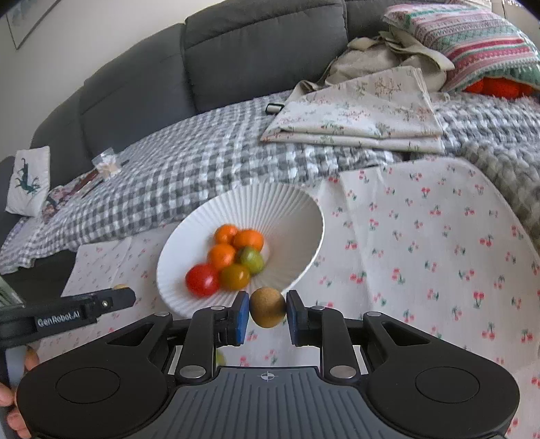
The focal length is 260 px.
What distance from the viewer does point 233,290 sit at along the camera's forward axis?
10.33 inches

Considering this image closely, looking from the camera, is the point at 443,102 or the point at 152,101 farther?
the point at 152,101

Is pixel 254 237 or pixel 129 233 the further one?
pixel 129 233

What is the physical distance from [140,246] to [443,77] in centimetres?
67.3

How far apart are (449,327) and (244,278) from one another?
208 millimetres

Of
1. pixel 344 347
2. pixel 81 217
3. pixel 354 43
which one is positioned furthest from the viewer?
pixel 354 43

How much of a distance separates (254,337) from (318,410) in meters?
0.210

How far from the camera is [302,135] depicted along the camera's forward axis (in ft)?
1.304

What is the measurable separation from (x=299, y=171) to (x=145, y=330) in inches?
13.16

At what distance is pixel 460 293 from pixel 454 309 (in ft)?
0.058

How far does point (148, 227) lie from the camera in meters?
0.442

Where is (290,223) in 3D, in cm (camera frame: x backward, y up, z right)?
(-31.2, -0.5, 2.5)

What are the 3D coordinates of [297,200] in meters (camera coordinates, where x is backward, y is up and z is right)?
(-0.320, 0.024, 0.034)

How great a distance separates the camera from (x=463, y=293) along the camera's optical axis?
0.605 ft

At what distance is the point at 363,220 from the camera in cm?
30.5

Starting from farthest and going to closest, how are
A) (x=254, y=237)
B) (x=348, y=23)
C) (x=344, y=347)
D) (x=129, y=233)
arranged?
(x=348, y=23)
(x=129, y=233)
(x=254, y=237)
(x=344, y=347)

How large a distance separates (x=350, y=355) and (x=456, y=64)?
1.833ft

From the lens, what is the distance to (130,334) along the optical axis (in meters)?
0.071

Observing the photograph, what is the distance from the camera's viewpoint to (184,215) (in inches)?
16.52

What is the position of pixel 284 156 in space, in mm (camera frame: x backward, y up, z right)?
(-397, 99, 23)

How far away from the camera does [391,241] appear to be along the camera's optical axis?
26.6 cm

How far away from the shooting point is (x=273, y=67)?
70.2 centimetres

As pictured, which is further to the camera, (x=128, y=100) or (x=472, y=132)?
(x=128, y=100)
